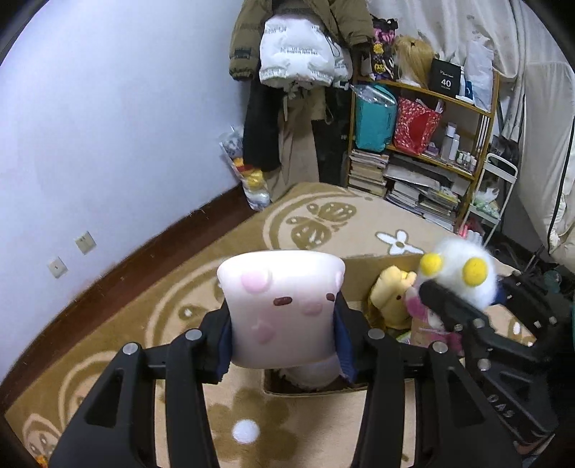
pixel (218, 233) distance to camera: 124 centimeters.
the pale pink marshmallow plush at (282, 306) camera distance: 9 centimeters.
distance from camera to the shelf at (423, 157): 86 centimeters.
the tan patterned rug at (173, 295) depth value: 35 centimeters.
closest to lens, the cardboard box at (377, 263) or pixel (202, 210): The cardboard box at (377, 263).
depth at pixel (217, 334): 8 centimeters.
